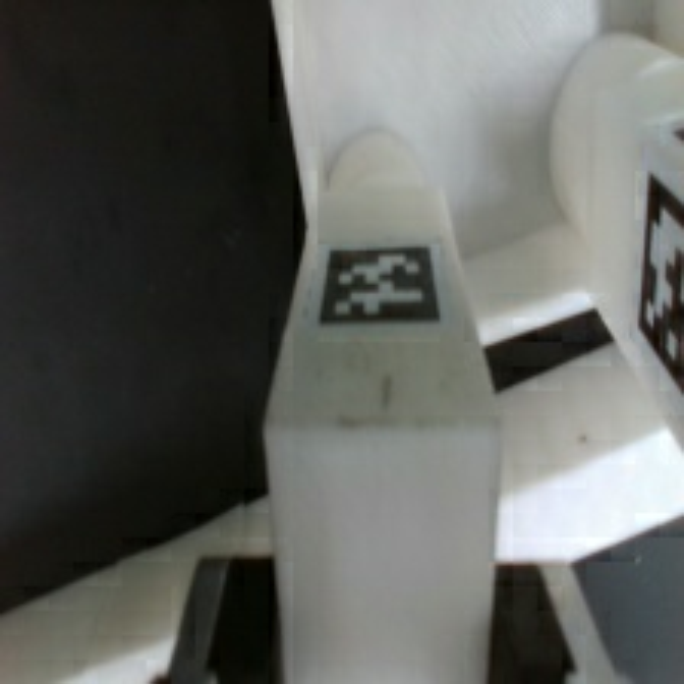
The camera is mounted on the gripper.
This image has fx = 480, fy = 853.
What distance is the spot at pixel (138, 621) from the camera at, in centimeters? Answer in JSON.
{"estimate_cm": 16.0}

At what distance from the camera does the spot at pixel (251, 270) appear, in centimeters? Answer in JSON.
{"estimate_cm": 15.2}

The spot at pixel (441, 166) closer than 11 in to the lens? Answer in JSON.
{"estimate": true}

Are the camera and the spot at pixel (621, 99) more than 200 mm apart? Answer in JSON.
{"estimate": false}

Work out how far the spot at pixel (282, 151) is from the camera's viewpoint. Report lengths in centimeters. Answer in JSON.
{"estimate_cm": 14.3}

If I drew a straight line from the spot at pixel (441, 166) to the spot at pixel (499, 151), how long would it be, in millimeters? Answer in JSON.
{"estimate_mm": 17}

